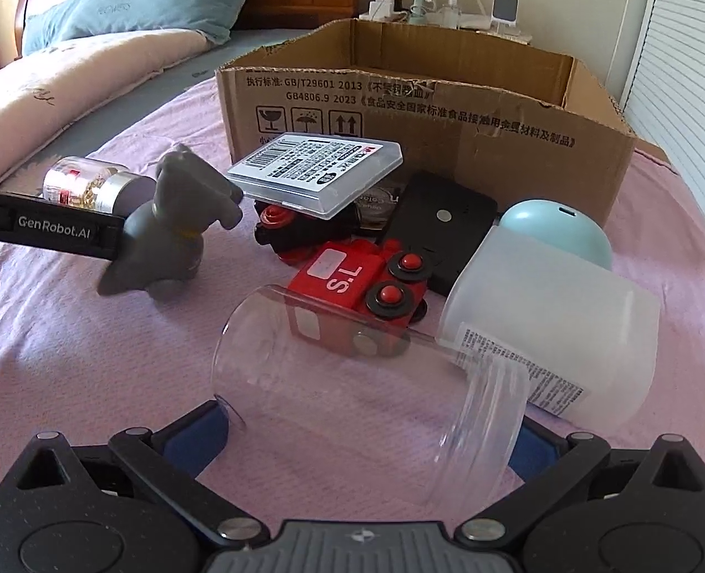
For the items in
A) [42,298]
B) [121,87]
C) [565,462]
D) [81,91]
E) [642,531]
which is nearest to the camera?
[642,531]

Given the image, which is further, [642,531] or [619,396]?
[619,396]

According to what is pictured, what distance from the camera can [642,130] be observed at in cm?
83.7

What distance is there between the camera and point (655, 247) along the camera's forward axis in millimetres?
226

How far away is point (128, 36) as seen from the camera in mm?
695

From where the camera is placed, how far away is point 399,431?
0.11 m

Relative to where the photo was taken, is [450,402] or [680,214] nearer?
[450,402]

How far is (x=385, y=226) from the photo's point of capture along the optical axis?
203 millimetres

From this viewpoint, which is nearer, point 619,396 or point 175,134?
point 619,396

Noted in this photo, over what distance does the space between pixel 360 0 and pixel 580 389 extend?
1.27 m

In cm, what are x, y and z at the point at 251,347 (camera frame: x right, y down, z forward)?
(-3.0, 1.8, 12.1)

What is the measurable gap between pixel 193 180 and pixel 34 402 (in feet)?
0.42

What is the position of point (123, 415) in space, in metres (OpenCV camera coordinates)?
(-0.095, 0.052, 0.146)

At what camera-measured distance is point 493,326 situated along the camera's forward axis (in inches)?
5.44

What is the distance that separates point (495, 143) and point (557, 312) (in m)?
0.11

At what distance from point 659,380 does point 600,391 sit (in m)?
0.07

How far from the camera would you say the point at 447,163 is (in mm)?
220

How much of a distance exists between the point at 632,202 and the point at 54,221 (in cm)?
36.5

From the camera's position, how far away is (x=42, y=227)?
0.13 m

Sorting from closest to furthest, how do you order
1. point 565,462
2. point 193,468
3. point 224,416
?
point 565,462
point 193,468
point 224,416

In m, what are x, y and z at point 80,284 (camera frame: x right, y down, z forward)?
(-0.156, -0.003, 0.199)

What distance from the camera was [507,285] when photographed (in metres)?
0.14

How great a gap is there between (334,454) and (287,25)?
1199 millimetres
